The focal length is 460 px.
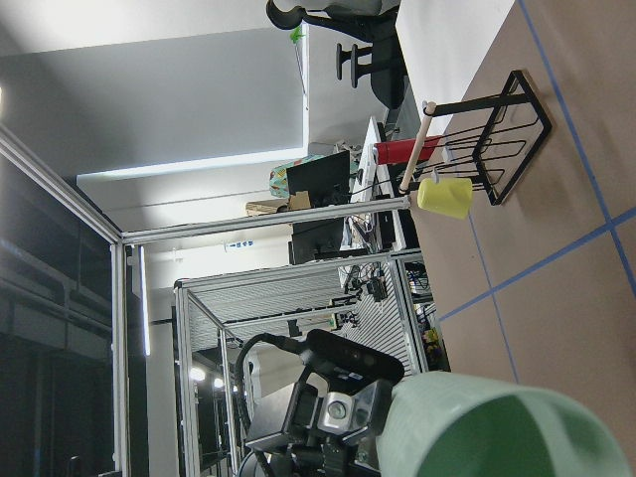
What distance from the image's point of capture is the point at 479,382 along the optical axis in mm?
183

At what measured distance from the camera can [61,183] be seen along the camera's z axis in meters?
1.09

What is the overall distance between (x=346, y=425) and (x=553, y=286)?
0.65 metres

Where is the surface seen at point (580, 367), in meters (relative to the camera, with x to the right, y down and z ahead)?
(0.409, 0.204, 0.713)

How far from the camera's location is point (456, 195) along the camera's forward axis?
0.82 metres

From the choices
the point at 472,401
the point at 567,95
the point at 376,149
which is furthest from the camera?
the point at 376,149

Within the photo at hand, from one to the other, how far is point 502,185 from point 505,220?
0.07 meters

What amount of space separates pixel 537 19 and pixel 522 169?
0.23 meters

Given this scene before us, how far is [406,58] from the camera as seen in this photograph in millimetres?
1627

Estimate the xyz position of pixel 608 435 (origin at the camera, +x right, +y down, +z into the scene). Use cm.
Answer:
(10.7, 7.4, 16.8)

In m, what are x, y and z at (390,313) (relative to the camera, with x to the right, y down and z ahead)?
(0.343, 0.367, 2.190)

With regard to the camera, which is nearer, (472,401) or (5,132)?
(472,401)

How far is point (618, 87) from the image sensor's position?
558 millimetres

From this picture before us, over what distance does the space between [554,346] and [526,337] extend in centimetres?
9.0

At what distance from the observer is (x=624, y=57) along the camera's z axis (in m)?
0.54

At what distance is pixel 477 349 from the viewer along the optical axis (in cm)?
111.0

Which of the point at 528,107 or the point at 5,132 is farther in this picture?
the point at 5,132

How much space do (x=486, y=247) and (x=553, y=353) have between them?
10.47 inches

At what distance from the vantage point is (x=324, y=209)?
145.9cm

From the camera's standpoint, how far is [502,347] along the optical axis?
0.98 metres

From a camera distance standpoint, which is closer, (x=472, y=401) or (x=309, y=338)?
(x=472, y=401)

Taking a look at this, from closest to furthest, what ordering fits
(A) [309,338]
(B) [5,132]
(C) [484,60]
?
(A) [309,338] < (C) [484,60] < (B) [5,132]

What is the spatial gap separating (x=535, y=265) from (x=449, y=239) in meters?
0.39
